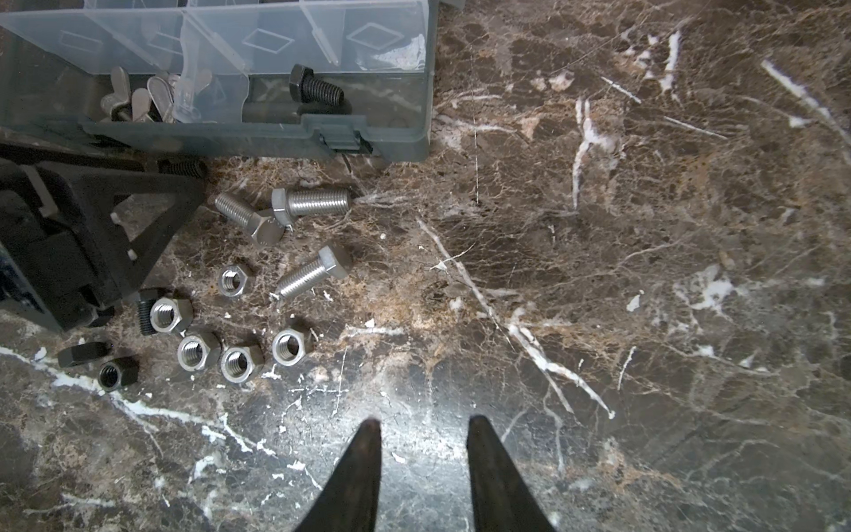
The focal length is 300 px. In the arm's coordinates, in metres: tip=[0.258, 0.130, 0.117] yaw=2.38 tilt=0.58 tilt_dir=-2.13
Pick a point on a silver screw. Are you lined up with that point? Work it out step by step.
Silver screw: pixel (332, 264)
Spot straight below the gripper: (446, 362)
Offset right in the picture ≈ -0.071 m
Offset up in the picture ≈ 0.059 m
Picture right, in the arm's axes = (cos(yaw), sin(yaw)) = (cos(2.38), sin(2.38)) = (-0.724, 0.690)
Picture up, in the arm's axes = (-sin(yaw), cos(yaw)) = (-0.690, -0.724)
Move = offset right × picture right + offset up × picture up = -0.071 × (-0.724, 0.690) + 0.059 × (-0.690, -0.724) = (0.011, -0.092) m
Goal = tip + move = (0.258, 0.130) + (0.011, -0.092) = (0.269, 0.038) m
Distance to move = √(0.011² + (-0.092)²) = 0.093 m
Lined up (within 0.02 m)? 0.093 ≥ 0.02, so no
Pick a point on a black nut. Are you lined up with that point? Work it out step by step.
Black nut: pixel (119, 372)
Spot straight below the gripper: (446, 362)
Offset right in the picture ≈ -0.239 m
Offset up in the picture ≈ -0.013 m
Picture right, in the arm's axes = (cos(yaw), sin(yaw)) = (cos(2.38), sin(2.38)) = (-0.724, 0.690)
Picture up, in the arm's axes = (-sin(yaw), cos(yaw)) = (-0.690, -0.724)
Move = offset right × picture right + offset up × picture up = -0.239 × (-0.724, 0.690) + (-0.013) × (-0.690, -0.724) = (0.182, -0.155) m
Goal = tip + move = (0.258, 0.130) + (0.182, -0.155) = (0.440, -0.025) m
Distance to move = √(0.182² + (-0.155)²) = 0.239 m
Lined up (within 0.02 m)? 0.239 ≥ 0.02, so no
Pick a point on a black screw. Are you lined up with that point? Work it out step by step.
Black screw: pixel (308, 89)
Spot straight below the gripper: (446, 362)
Offset right in the picture ≈ -0.096 m
Offset up in the picture ≈ 0.174 m
Picture right, in the arm's axes = (cos(yaw), sin(yaw)) = (cos(2.38), sin(2.38)) = (-0.724, 0.690)
Picture up, in the arm's axes = (-sin(yaw), cos(yaw)) = (-0.690, -0.724)
Move = offset right × picture right + offset up × picture up = -0.096 × (-0.724, 0.690) + 0.174 × (-0.690, -0.724) = (-0.051, -0.192) m
Goal = tip + move = (0.258, 0.130) + (-0.051, -0.192) = (0.207, -0.062) m
Distance to move = √((-0.051)² + (-0.192)²) = 0.199 m
Lined up (within 0.02 m)? 0.199 ≥ 0.02, so no
